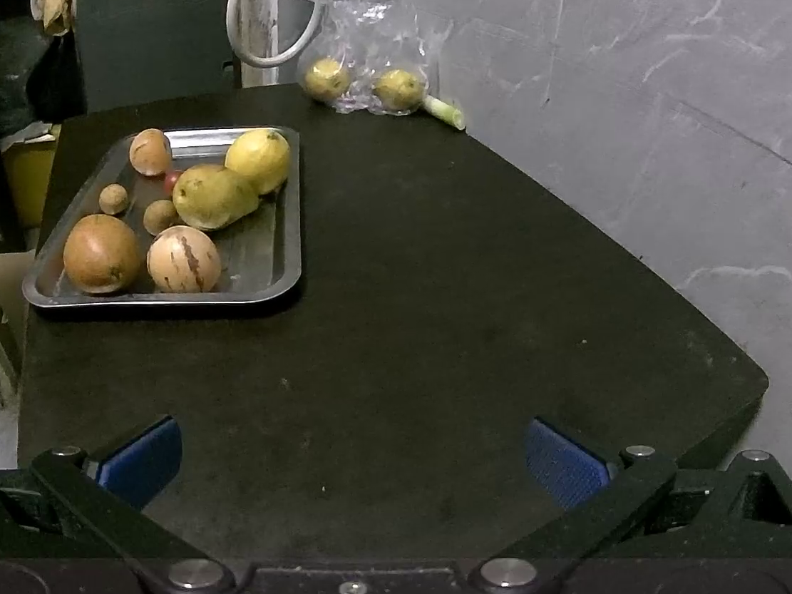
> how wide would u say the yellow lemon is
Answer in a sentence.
To fit around the yellow lemon, the fingers should spread 54 mm.
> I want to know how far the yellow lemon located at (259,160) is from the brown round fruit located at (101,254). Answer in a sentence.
The direct distance between the yellow lemon and the brown round fruit works out to 158 mm.
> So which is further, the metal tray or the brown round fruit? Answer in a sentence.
Comparing the metal tray with the brown round fruit, the object at greater depth is the metal tray.
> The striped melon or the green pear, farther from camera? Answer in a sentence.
For the striped melon versus the green pear, the deeper object is the green pear.
